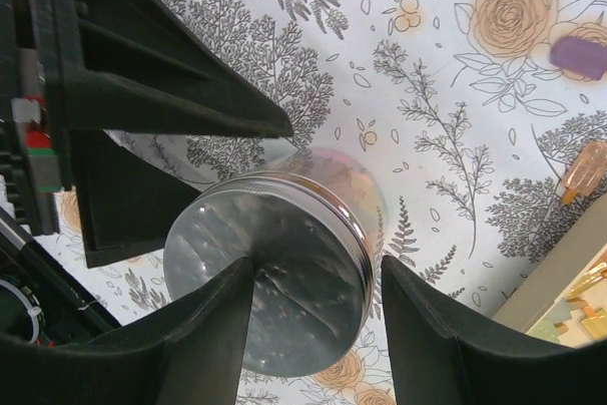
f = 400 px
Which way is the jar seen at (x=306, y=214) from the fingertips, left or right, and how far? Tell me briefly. Something like 0.004 m to the left.
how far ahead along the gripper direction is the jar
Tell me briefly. Around 0.006 m forward.
